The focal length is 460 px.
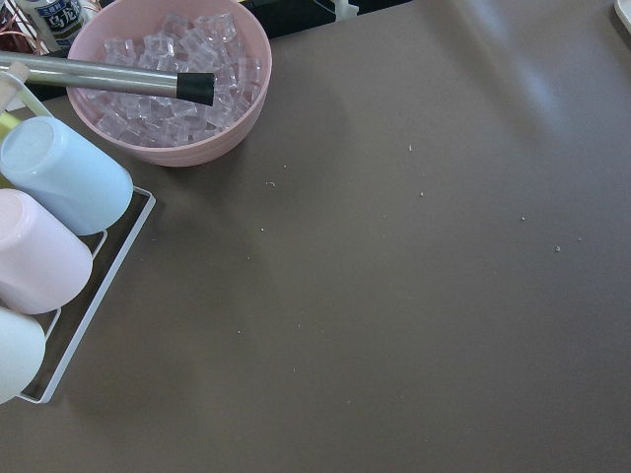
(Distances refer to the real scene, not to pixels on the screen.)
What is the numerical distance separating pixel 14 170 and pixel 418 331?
0.375 metres

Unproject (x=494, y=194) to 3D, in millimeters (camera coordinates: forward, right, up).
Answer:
(512, 199, 50)

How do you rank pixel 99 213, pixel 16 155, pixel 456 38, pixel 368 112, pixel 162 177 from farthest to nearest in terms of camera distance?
pixel 456 38, pixel 368 112, pixel 162 177, pixel 99 213, pixel 16 155

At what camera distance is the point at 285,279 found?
474 mm

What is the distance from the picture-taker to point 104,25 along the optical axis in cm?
47.1

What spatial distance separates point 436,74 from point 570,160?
0.187 m

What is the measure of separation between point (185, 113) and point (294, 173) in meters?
0.130

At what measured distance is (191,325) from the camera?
45.5cm

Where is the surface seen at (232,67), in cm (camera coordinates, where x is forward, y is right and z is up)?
(48.8, -8.9, 18.3)

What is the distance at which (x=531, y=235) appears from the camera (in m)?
0.497

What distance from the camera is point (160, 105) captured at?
47.1 centimetres

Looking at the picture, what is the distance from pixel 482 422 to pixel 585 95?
41.1 cm

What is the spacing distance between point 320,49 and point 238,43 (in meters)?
0.125

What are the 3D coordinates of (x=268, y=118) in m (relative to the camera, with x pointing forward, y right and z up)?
(0.538, -0.056, 0.142)

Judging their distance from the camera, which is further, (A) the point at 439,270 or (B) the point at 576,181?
(B) the point at 576,181

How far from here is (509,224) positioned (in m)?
0.501

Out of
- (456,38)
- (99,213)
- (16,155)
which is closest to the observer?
(16,155)

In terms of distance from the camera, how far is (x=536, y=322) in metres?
0.465

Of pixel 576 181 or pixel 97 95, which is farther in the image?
pixel 576 181

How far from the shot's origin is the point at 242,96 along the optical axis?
479mm

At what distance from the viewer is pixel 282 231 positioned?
49.2 centimetres

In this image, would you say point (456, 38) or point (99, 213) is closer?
point (99, 213)

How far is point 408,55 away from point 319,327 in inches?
14.03
